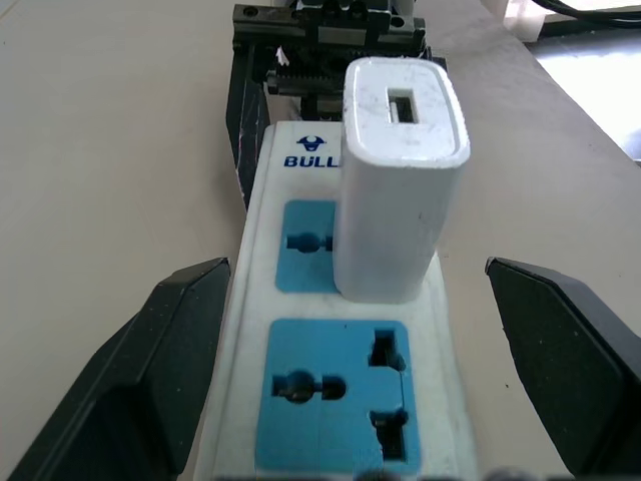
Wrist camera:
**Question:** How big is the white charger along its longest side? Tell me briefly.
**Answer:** The physical length of the white charger comes to roughly 6.0 cm.

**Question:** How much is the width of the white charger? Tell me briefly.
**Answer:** Measured across, the white charger comes to 2.2 cm.

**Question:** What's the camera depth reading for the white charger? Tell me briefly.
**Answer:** Looking through the camera, the white charger is about 7.6 cm away.

